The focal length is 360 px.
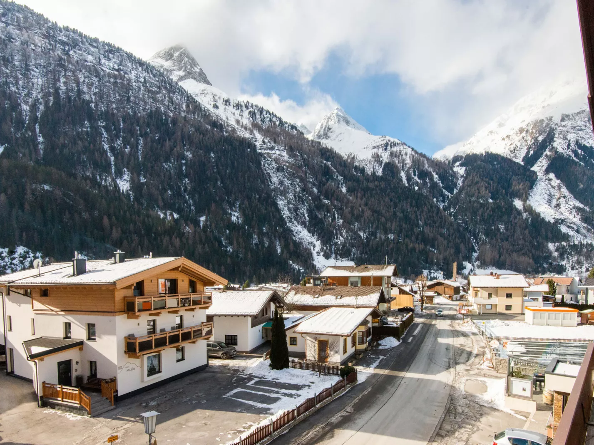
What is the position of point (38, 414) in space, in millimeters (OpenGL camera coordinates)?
(-15663, -11609, -21390)

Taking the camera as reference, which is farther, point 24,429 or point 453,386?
point 453,386

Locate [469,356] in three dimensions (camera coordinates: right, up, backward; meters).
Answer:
(17.69, -13.71, -37.04)

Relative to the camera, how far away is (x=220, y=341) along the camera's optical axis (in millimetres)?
37899

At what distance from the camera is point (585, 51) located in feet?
7.79

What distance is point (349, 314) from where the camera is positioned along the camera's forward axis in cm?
3870

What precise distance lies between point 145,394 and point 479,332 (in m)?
43.5

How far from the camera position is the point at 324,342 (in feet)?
109

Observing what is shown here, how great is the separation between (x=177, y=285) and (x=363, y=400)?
16645 millimetres

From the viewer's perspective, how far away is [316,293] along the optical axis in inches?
2004

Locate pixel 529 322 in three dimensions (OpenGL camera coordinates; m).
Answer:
(29.81, -12.83, -46.47)

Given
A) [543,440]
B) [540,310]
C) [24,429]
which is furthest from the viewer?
[540,310]

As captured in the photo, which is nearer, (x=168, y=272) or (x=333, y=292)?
(x=168, y=272)

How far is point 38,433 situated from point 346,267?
53.0 metres

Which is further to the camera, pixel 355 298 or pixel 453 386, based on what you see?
pixel 355 298

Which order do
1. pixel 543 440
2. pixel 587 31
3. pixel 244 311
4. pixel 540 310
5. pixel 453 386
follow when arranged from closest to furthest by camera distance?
pixel 587 31 → pixel 543 440 → pixel 453 386 → pixel 244 311 → pixel 540 310

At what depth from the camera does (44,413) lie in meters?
21.6

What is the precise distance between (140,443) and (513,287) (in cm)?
6953

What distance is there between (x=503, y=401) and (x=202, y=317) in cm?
2409

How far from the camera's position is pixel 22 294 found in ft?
90.0

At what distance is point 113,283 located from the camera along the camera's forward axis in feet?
75.0

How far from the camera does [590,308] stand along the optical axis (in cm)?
6778

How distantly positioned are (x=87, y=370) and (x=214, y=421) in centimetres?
1048
